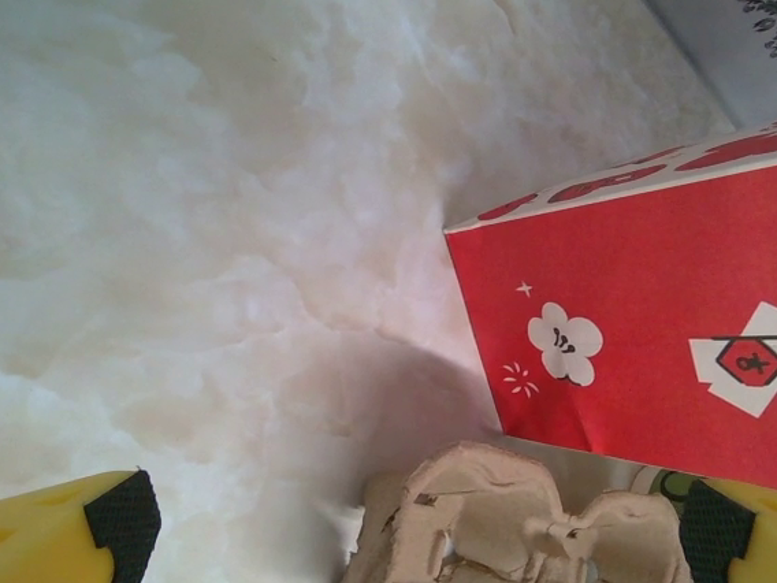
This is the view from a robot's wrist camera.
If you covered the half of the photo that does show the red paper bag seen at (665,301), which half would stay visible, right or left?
left
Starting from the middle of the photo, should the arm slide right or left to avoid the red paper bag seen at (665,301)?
left
